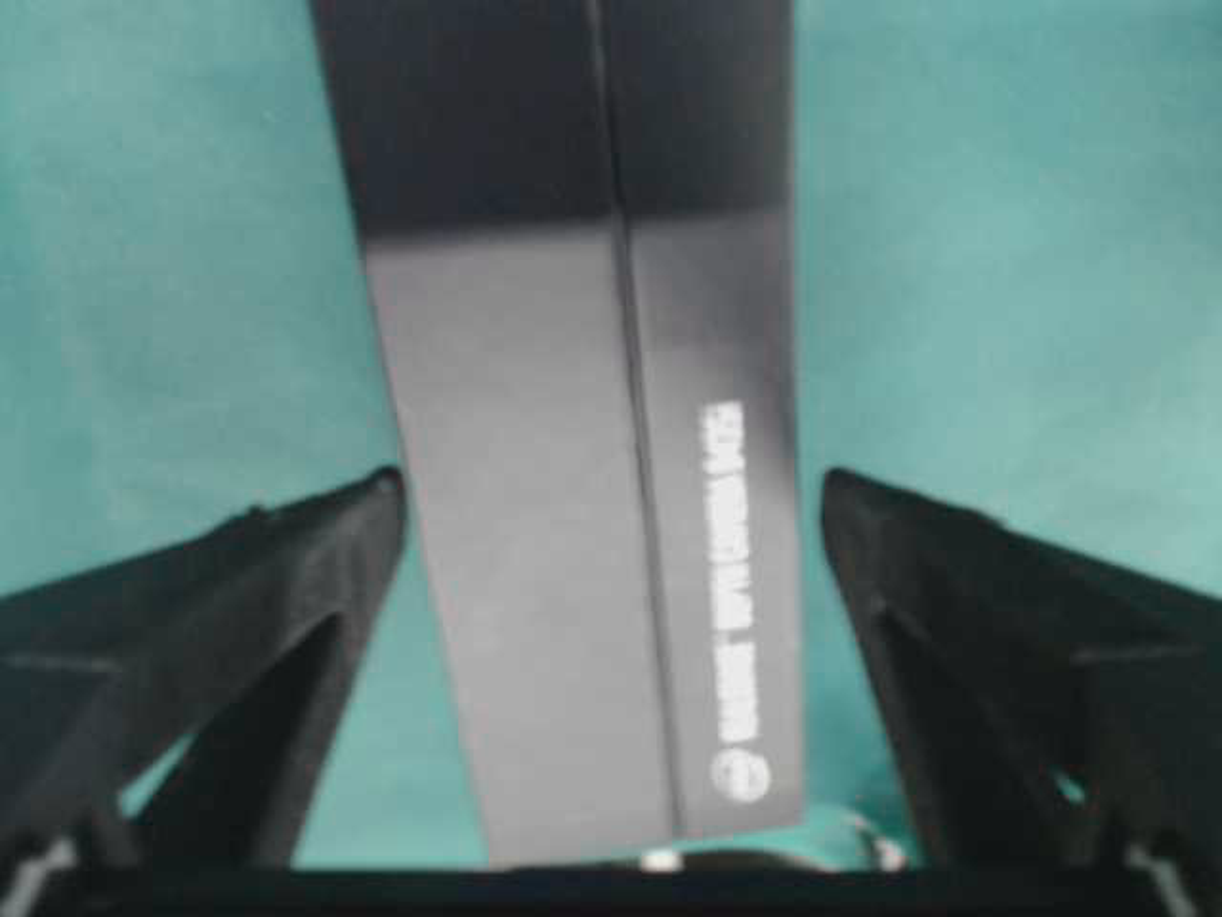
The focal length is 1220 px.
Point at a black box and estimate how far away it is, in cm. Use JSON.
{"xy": [566, 167], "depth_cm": 14.1}
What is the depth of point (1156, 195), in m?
0.242
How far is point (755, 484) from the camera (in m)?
0.167
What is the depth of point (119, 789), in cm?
9.4
